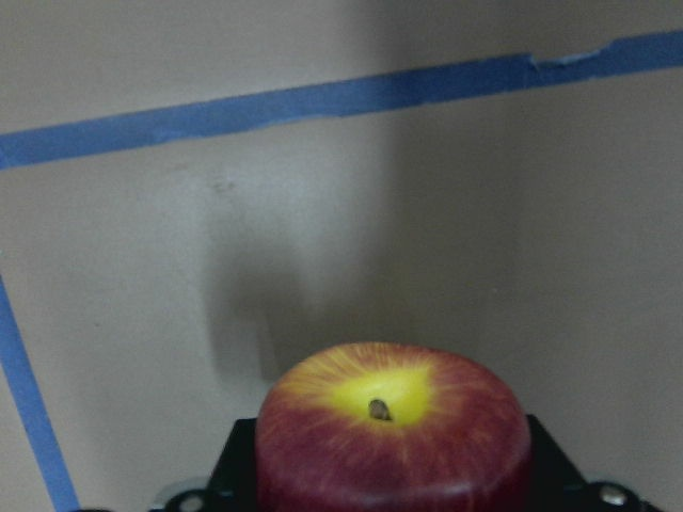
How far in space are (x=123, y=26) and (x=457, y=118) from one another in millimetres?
100

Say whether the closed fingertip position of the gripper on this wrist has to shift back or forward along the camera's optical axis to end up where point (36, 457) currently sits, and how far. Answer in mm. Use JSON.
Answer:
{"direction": "forward", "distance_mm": 19}

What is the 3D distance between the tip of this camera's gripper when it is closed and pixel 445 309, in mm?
46

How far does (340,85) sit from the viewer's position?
145 millimetres

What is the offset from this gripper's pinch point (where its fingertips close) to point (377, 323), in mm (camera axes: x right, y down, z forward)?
(-1, -35, 6)

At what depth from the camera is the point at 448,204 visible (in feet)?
0.51

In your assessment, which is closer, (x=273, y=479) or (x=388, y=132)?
(x=273, y=479)

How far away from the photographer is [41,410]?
174mm

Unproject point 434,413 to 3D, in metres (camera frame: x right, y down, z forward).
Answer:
(0.023, 0.039, 0.123)

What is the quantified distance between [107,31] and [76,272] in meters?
0.07

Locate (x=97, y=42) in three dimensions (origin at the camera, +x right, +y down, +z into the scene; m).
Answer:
(-0.071, -0.062, 0.141)

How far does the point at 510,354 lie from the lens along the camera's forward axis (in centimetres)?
17.0

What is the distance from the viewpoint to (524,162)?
5.97 inches

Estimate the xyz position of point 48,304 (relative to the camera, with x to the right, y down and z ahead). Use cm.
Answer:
(-9.8, 1.5, 16.3)

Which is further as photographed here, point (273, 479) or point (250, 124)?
point (250, 124)

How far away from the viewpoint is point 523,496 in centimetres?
11.2

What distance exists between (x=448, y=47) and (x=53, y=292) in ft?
0.48

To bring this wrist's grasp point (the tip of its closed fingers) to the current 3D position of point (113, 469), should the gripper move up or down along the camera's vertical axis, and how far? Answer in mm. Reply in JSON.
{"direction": "down", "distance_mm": 20}

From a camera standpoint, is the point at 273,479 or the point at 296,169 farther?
the point at 296,169

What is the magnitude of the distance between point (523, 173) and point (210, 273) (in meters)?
0.10

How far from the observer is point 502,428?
0.12m

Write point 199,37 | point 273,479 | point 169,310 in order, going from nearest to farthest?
point 273,479
point 199,37
point 169,310

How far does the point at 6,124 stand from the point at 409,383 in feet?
0.46

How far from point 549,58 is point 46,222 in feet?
0.53

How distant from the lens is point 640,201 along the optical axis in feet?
0.51

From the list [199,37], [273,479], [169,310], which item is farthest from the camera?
[169,310]

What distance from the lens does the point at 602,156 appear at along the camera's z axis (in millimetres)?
151
